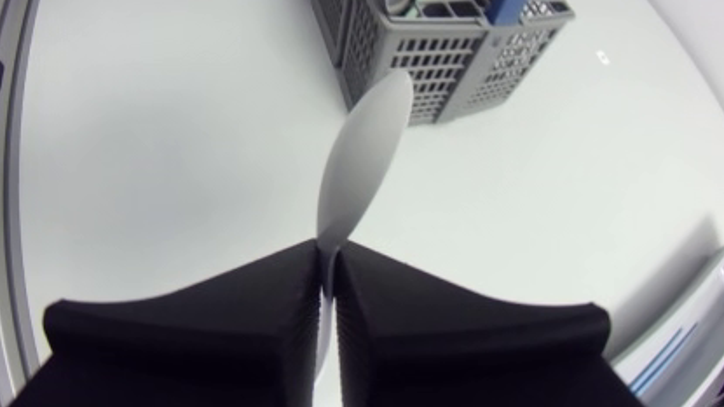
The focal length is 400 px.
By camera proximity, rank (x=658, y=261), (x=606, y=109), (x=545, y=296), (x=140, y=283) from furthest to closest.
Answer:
1. (x=606, y=109)
2. (x=658, y=261)
3. (x=545, y=296)
4. (x=140, y=283)

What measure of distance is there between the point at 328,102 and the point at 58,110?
238 millimetres

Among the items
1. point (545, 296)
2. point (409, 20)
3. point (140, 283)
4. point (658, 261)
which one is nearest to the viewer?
point (409, 20)

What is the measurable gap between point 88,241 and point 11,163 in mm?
103

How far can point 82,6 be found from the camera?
0.981ft

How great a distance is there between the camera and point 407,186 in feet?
0.957

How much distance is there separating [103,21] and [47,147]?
142mm

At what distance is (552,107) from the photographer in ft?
1.136

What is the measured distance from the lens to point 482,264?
281mm

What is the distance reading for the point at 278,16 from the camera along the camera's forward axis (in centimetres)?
32.8

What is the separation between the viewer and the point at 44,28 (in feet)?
0.926

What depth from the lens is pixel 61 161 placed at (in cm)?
24.8

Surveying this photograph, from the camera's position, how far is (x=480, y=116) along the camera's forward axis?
1.070 ft

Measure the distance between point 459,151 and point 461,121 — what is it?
29mm

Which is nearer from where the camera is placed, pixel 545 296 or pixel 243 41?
pixel 545 296

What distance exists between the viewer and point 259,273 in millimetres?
71

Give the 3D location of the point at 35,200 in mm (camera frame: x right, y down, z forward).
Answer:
(-252, 9, 233)

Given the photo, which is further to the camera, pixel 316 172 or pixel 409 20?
pixel 316 172

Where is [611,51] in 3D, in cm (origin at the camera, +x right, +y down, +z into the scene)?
(32.0, -17.5, 40.1)

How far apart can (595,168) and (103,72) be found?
459 mm

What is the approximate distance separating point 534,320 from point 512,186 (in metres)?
0.285

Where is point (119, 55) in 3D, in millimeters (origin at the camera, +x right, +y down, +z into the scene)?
(-216, -126, 287)
